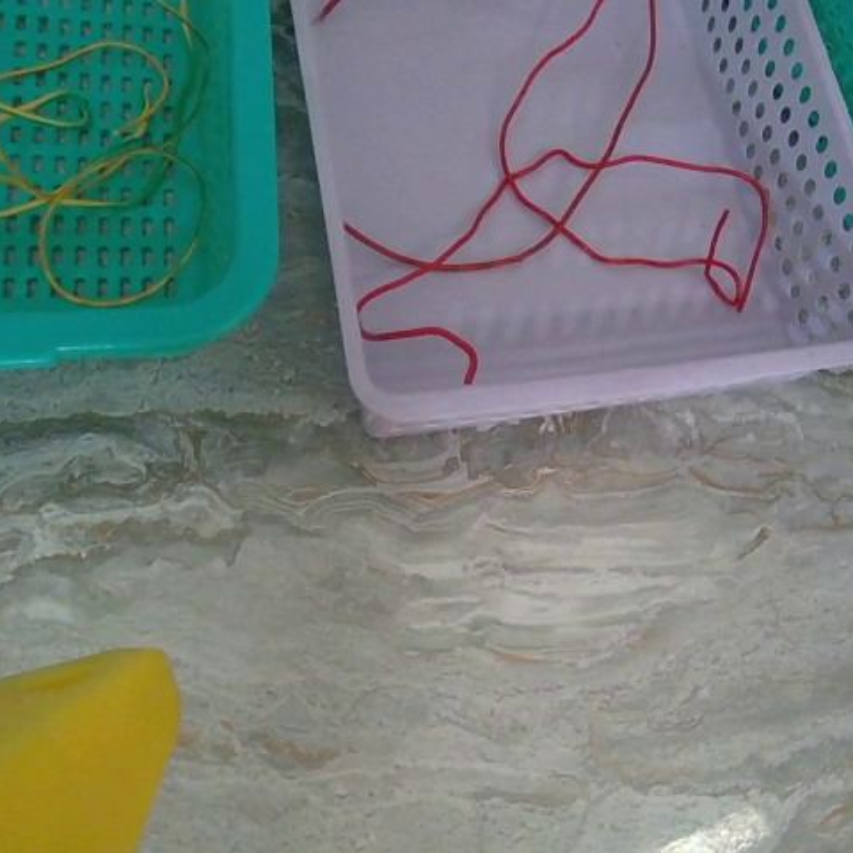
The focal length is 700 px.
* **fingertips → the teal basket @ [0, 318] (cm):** 18.8
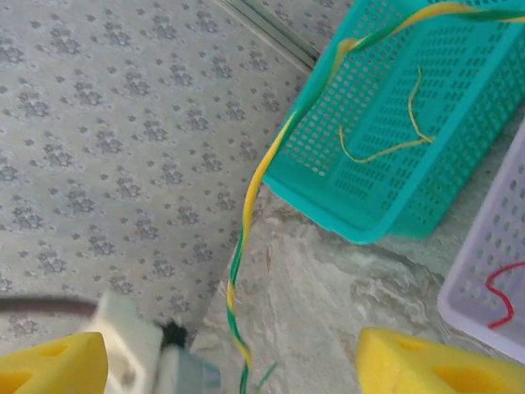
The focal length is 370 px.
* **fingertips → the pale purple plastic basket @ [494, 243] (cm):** 28.5
